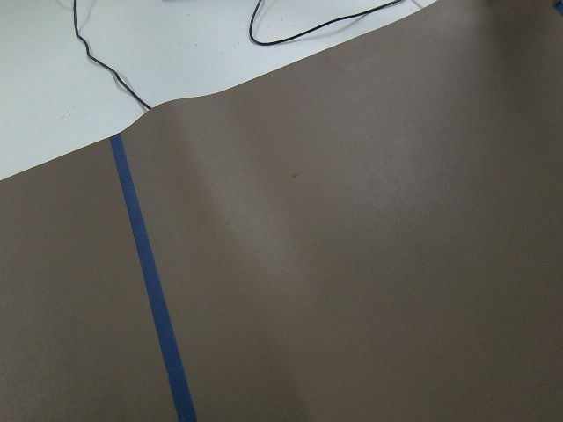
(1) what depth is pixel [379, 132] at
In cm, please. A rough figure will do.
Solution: 32 centimeters.
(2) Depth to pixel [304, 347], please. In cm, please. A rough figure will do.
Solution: 24 centimeters.
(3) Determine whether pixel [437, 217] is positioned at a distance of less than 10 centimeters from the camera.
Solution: No.
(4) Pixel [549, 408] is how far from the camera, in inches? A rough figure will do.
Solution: 8 inches.
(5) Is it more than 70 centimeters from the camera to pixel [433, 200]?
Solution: No.
